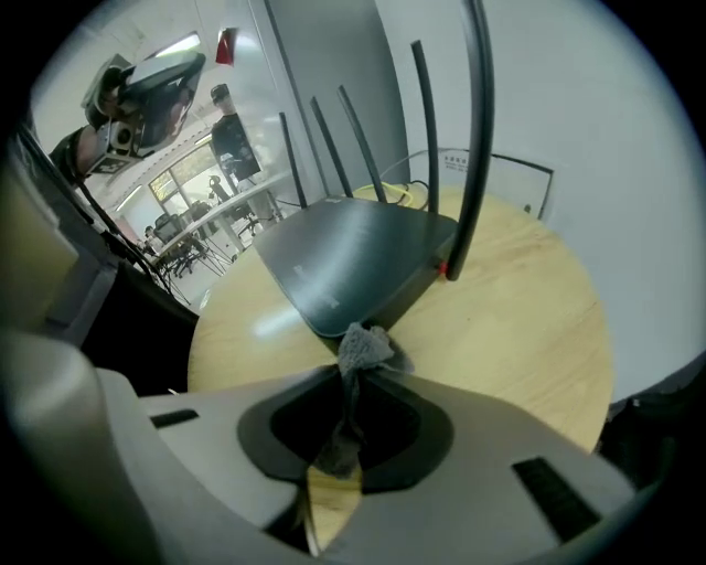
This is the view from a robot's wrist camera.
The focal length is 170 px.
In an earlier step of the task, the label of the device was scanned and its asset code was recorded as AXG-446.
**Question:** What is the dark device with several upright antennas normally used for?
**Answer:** Providing a wireless network connection

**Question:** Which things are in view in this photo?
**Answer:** The view includes a black router with antennas, a round wooden table, a grey cloth, a gripper, a yellow cable, a person in a dark cap, and office furniture.

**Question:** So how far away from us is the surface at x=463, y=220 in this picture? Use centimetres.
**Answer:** 10

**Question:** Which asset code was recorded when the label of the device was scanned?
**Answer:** AXG-446

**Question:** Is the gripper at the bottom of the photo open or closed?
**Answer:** The gripper is closed on a piece of grey material.

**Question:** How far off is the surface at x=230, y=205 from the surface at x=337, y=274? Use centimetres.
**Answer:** 109

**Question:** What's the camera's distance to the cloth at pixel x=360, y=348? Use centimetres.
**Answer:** 10

